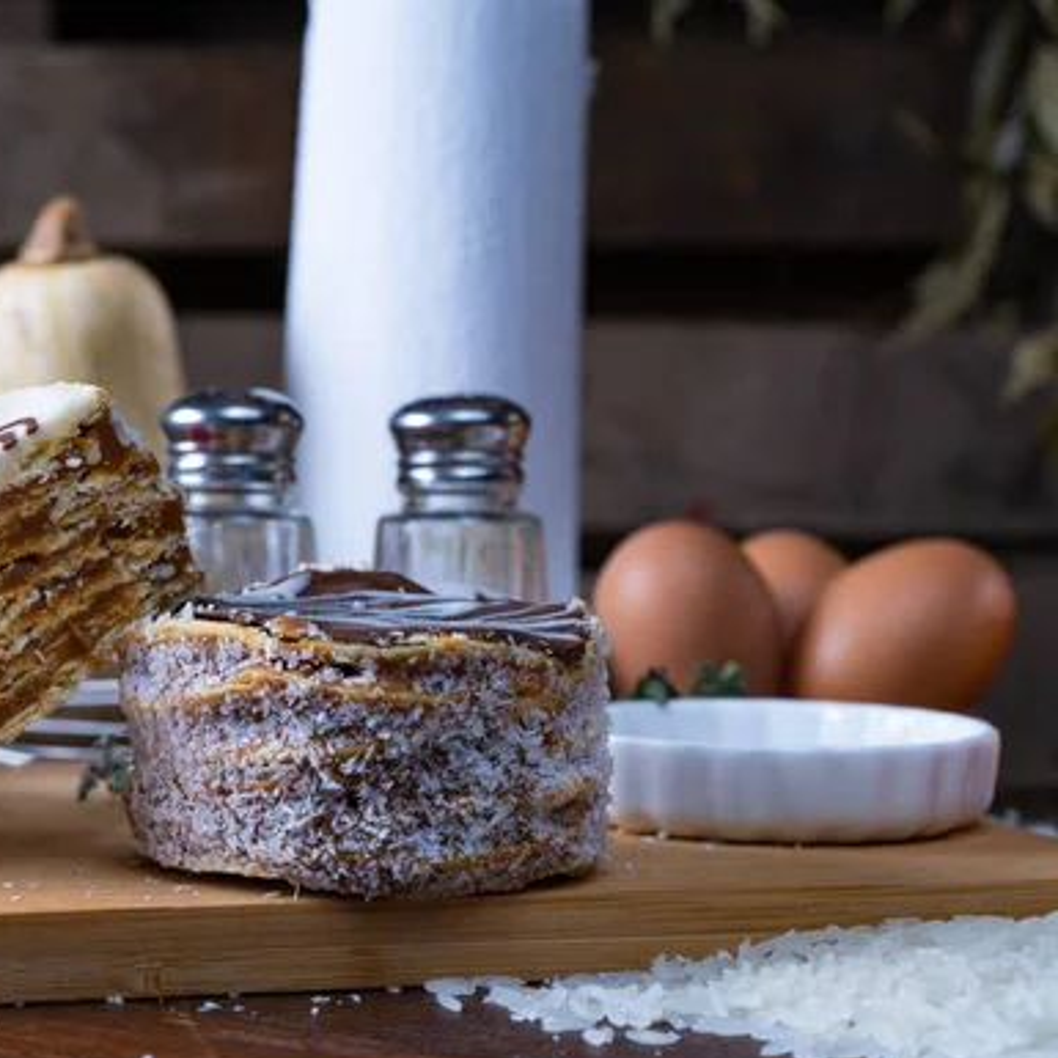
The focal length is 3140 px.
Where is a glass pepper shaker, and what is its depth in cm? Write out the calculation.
Location: (463, 498)
Edges: (446, 397), (479, 592)
Size in pixels = √((479 - 446)² + (592 - 397)²) = 198 px
True size ≈ 5.1 cm
Distance from the camera = focal length × true size / size in pixels = 3140 × 5.1 / 198 = 80.9 cm
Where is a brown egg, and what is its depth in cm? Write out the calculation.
Location: (910, 627)
Edges: (795, 666), (1012, 592)
Size in pixels = √((1012 - 795)² + (666 - 592)²) = 229 px
True size ≈ 6.3 cm
Distance from the camera = focal length × true size / size in pixels = 3140 × 6.3 / 229 = 86.4 cm
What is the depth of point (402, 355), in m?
0.88
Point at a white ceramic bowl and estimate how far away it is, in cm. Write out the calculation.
Location: (798, 770)
Edges: (614, 765), (993, 773)
Size in pixels = √((993 - 614)² + (773 - 765)²) = 379 px
True size ≈ 8.5 cm
Distance from the camera = focal length × true size / size in pixels = 3140 × 8.5 / 379 = 70.4 cm
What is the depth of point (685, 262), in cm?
123.8
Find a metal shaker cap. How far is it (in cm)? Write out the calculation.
Location: (232, 441)
Edges: (166, 438), (300, 435)
Size in pixels = √((300 - 166)² + (438 - 435)²) = 134 px
True size ≈ 3.4 cm
Distance from the camera = focal length × true size / size in pixels = 3140 × 3.4 / 134 = 79.7 cm
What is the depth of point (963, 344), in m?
1.21
